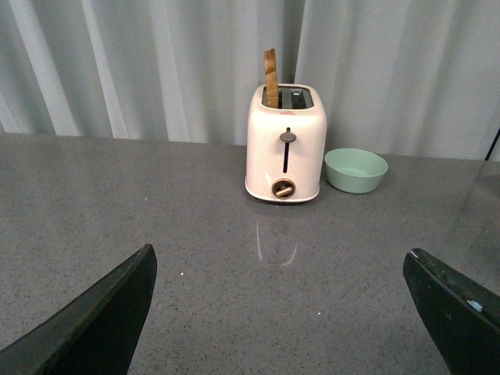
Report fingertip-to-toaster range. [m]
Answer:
0.377 m
